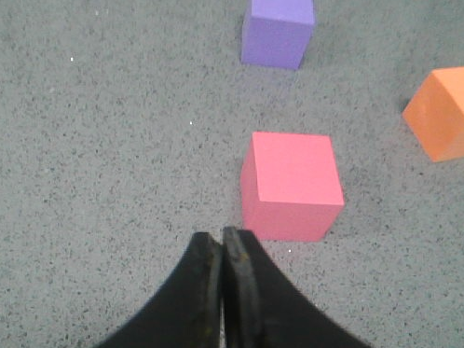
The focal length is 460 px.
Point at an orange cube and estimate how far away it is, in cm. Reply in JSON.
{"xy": [463, 107], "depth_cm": 38.6}
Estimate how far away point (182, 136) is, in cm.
40.5
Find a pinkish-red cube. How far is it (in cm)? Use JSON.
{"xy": [291, 189], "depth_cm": 31.5}
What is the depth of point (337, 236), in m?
0.368
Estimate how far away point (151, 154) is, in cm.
39.0
